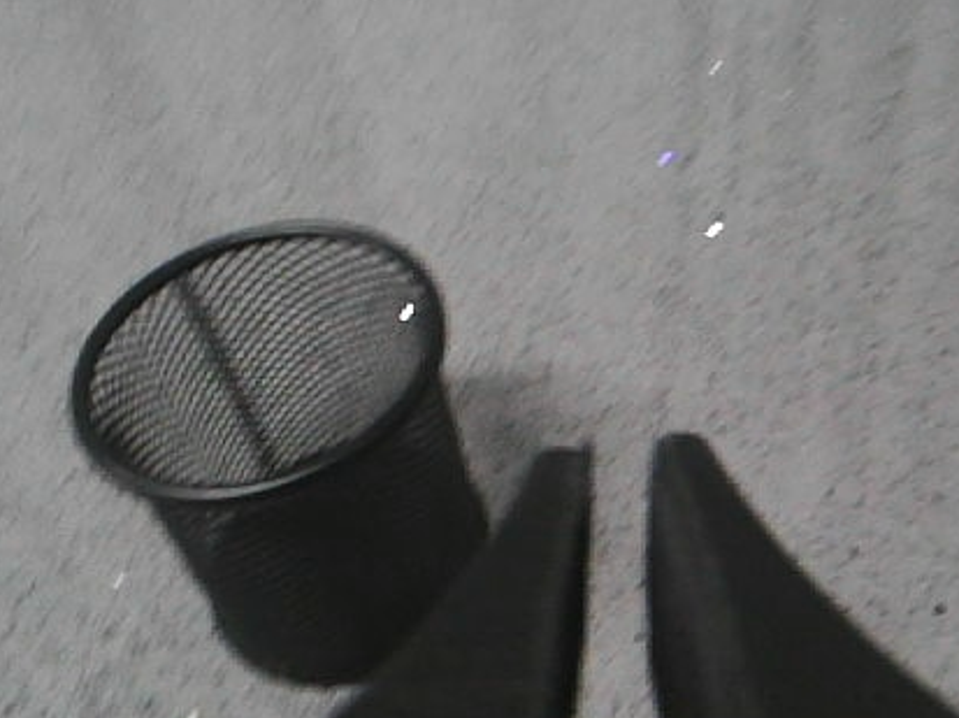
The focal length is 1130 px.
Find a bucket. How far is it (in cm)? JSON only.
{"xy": [272, 426], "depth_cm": 34.8}
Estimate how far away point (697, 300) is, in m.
0.412
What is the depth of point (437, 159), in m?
0.484
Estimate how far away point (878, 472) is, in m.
0.352
